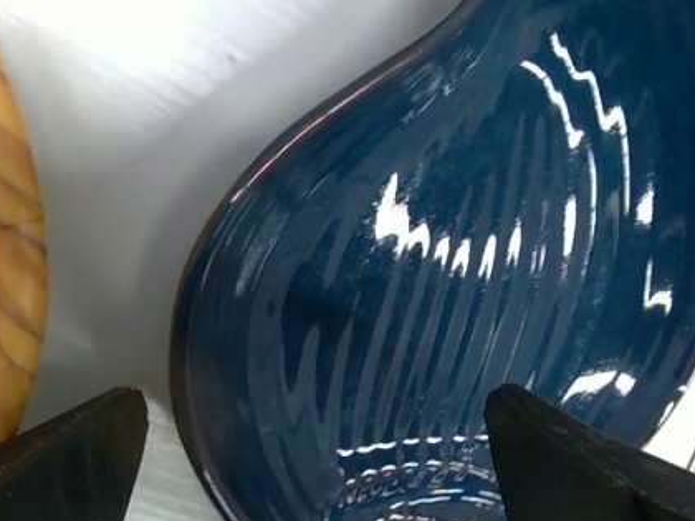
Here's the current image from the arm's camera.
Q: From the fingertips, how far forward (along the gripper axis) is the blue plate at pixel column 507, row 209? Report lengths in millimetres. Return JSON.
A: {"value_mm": 44}
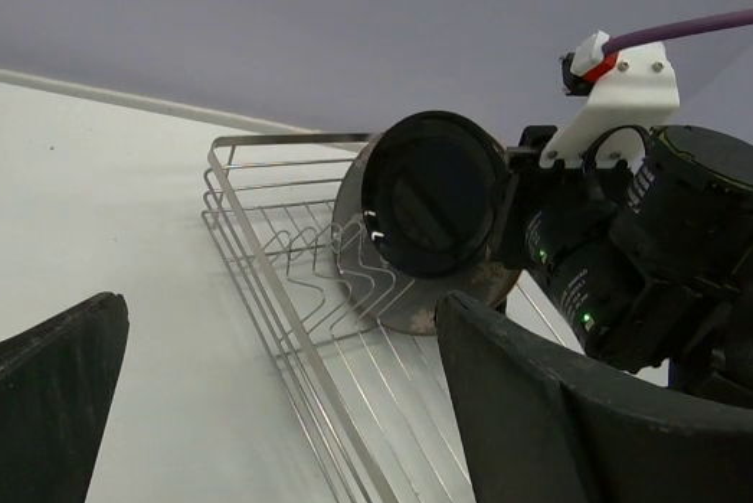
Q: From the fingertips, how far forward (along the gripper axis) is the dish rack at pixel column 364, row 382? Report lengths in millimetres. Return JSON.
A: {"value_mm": 151}
